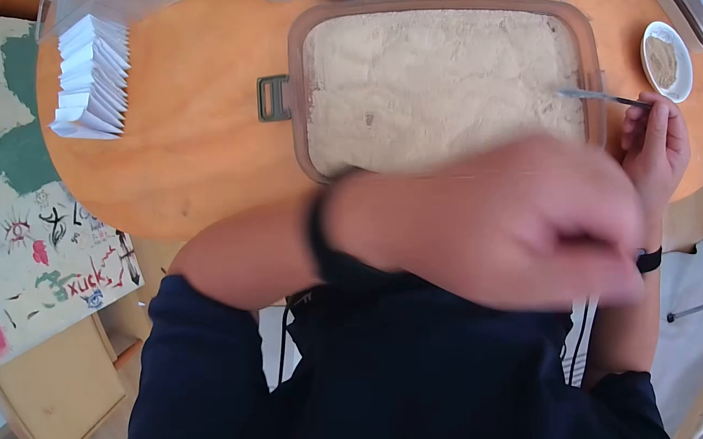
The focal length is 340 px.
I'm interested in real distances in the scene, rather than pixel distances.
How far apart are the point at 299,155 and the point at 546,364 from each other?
12.16 inches

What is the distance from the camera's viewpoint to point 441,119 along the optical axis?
28.0 cm

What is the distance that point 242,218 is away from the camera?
247 mm

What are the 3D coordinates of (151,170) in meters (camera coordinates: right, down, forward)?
(-0.227, -0.050, 0.329)

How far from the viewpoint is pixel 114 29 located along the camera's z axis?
27.2 centimetres

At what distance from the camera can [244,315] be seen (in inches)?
10.73

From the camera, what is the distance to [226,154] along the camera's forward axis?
31.8cm

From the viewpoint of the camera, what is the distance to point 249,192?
0.330 metres

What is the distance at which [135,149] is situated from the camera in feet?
1.083

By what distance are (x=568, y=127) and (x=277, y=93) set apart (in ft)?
0.906

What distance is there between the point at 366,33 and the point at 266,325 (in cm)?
33.2

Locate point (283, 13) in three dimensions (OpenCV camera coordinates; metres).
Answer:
(-0.069, -0.199, 0.279)

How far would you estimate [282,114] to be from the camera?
0.892 feet

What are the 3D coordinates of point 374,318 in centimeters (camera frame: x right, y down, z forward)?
(2.1, 9.4, 30.9)

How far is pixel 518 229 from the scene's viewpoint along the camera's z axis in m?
0.112
